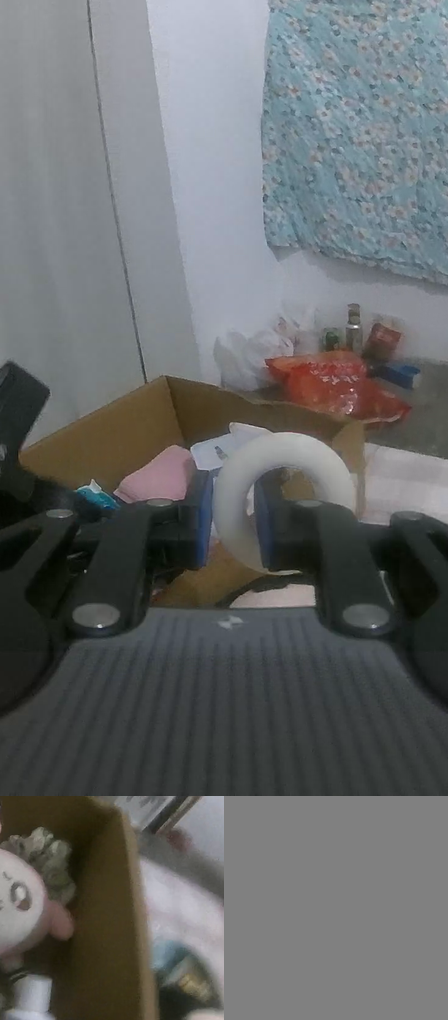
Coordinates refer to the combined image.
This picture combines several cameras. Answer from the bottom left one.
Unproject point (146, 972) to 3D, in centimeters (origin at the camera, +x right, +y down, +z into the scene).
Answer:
(1.9, 3.4, 16.5)

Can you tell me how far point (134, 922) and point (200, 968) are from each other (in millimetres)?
183

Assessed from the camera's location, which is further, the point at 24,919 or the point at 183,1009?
the point at 183,1009

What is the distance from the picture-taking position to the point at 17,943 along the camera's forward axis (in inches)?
7.94

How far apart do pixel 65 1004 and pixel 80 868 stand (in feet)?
0.419

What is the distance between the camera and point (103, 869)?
24.8cm

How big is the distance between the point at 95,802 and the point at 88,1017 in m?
0.180

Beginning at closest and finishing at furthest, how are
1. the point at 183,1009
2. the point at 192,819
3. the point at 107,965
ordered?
the point at 107,965, the point at 183,1009, the point at 192,819

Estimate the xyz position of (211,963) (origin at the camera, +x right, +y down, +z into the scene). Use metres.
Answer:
(0.160, 0.079, 0.462)

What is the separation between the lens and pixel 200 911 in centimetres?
51.5

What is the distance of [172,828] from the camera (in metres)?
1.815

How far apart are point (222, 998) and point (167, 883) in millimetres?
215

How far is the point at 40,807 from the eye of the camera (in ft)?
0.851

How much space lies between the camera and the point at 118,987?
0.174 m

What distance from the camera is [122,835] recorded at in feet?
0.805

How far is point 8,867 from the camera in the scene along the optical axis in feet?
0.662

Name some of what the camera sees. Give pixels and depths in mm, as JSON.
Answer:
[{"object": "open cardboard box", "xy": [127, 907], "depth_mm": 202}]

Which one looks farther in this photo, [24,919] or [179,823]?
[179,823]
